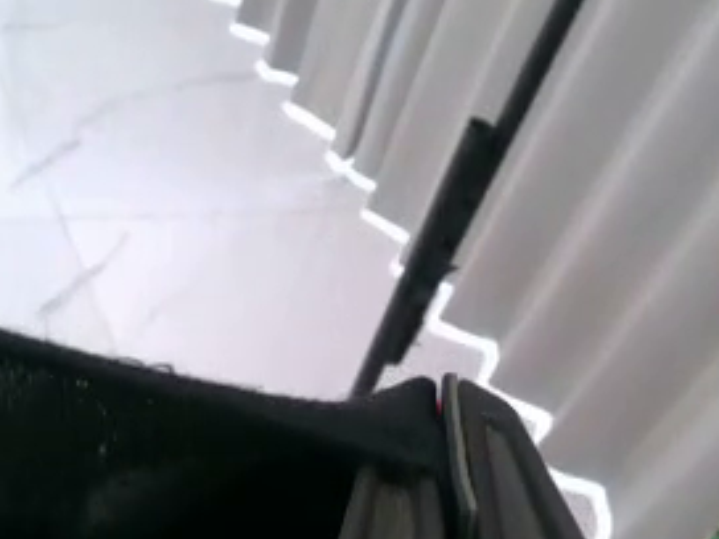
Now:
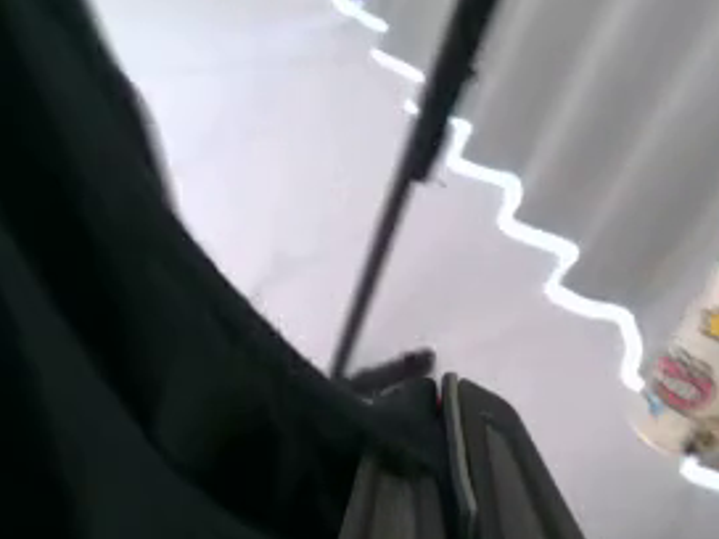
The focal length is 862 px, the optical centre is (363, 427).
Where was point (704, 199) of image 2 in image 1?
[681, 389]
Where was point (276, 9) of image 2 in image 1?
[270, 162]
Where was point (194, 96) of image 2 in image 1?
[180, 242]
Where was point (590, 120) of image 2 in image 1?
[571, 300]
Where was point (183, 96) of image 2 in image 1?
[169, 241]
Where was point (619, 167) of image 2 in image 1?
[598, 348]
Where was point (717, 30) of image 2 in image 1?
[698, 230]
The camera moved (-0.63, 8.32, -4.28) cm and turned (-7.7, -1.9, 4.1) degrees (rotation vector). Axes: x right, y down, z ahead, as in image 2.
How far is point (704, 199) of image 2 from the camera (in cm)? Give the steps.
Match in image 1: (681, 389)
Lens distortion: small
Without the rotation = (681, 389) rotated by (7.7, 1.9, -4.1) degrees = (712, 246)
Parallax in y = 246 - 199 = 47 px
Pixels from centre = 246 - 427 = -181 px
Depth = (focal length * move down - pixels from centre * move ahead) / parallax = (862 * 8.32 - (-181) * (-4.28)) / 47 = (7171.84 - 774.68) / 47 = 6397.16 / 47 = 136.1 cm
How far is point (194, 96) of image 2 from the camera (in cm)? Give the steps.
Match in image 1: (180, 242)
Lens distortion: small
Without the rotation = (180, 242) rotated by (7.7, 1.9, -4.1) degrees = (186, 132)
Parallax in y = 132 - 96 = 36 px
Pixels from centre = 132 - 427 = -295 px
Depth = (focal length * move down - pixels from centre * move ahead) / parallax = (862 * 8.32 - (-295) * (-4.28)) / 36 = (7171.84 - 1262.6) / 36 = 5909.24 / 36 = 164.1 cm
